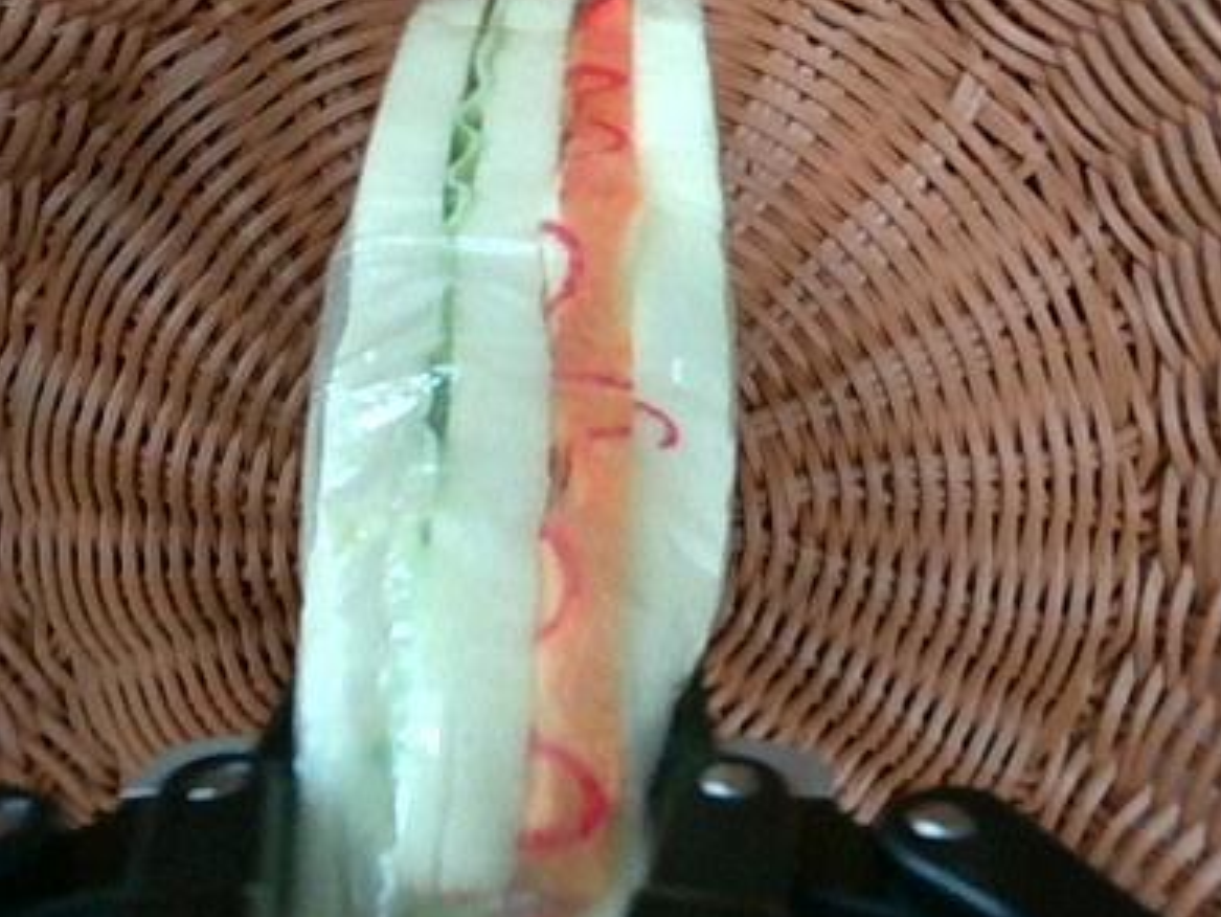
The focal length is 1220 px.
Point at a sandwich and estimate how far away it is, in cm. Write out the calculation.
Pixel: (516, 466)
Edge pixels: (305, 486), (728, 516)
Size in the image = √((728 − 305)² + (516 − 486)²) = 424 px
True size ≈ 5.0 cm
Depth = focal length × true size ÷ size in the image = 1220 × 5.0 ÷ 424 = 14.4 cm
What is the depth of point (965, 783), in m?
0.234
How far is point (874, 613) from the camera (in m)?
0.229
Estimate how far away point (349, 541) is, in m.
0.138
